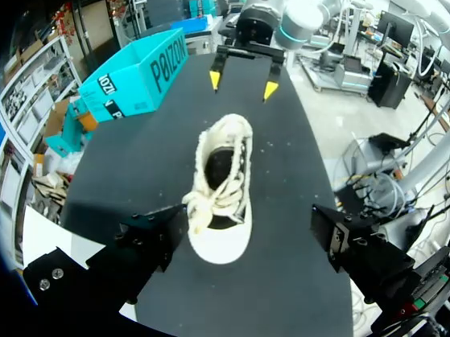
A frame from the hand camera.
In reality, the shoe at [217, 203] is 7.5 centimetres wide.
The distance from the camera to the teal box at [130, 85] is 34.5 centimetres.
